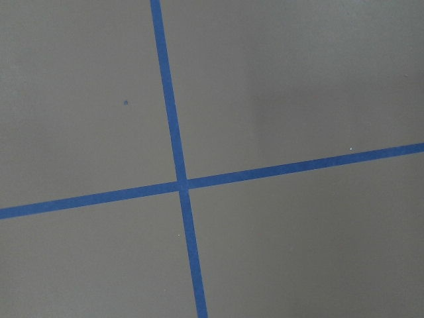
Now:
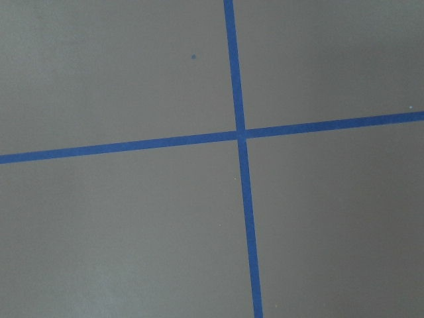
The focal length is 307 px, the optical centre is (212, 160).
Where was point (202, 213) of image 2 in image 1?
[143, 277]
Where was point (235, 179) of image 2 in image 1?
[178, 234]
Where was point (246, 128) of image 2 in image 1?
[188, 178]
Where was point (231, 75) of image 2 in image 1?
[168, 121]
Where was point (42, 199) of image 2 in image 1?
out of view
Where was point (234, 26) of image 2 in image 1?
[168, 70]
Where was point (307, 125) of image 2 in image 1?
[251, 172]
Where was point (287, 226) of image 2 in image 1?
[238, 282]
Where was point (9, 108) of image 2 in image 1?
out of view
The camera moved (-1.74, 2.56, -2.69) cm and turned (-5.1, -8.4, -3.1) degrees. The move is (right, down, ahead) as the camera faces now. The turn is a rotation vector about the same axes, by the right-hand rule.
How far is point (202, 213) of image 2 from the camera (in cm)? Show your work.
Match in image 1: (143, 277)
Lens distortion: small
Without the rotation = (143, 277) rotated by (5.1, 8.4, 3.1) degrees = (185, 242)
Parallax in y = 242 - 213 = 29 px
Pixels from centre = 242 - 160 = 82 px
Depth = (focal length * move down - pixels from centre * move ahead) / parallax = (307 * 2.56 - 82 * (-2.69)) / 29 = (785.92 - (-220.58)) / 29 = 1006.5 / 29 = 34.7 cm
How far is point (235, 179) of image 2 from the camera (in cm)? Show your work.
Match in image 1: (178, 234)
Lens distortion: small
Without the rotation = (178, 234) rotated by (5.1, 8.4, 3.1) degrees = (220, 205)
Parallax in y = 205 - 179 = 26 px
Pixels from centre = 205 - 160 = 45 px
Depth = (focal length * move down - pixels from centre * move ahead) / parallax = (307 * 2.56 - 45 * (-2.69)) / 26 = (785.92 - (-121.05)) / 26 = 906.97 / 26 = 34.9 cm
